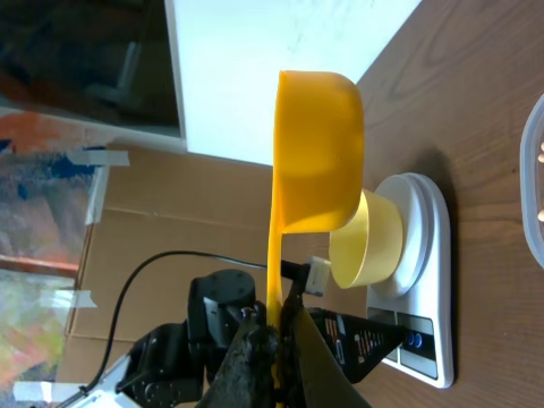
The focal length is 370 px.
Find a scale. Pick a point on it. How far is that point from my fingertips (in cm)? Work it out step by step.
Where the fingertips would meet: pixel (264, 337), depth: about 9.5 cm
Scale: pixel (408, 299), depth: about 38.9 cm
Forward = object depth - fingertip depth = 38.9 - 9.5 = 29.4 cm
Right of the fingertips: about 15.2 cm
Down from the fingertips: about 6.9 cm
Distance = sqrt(forward^2 + right^2 + down^2) = sqrt(29.4^2 + 15.2^2 + 6.9^2) = 33.8 cm
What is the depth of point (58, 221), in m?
1.12
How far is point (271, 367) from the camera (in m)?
0.07
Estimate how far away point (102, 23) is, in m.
1.23
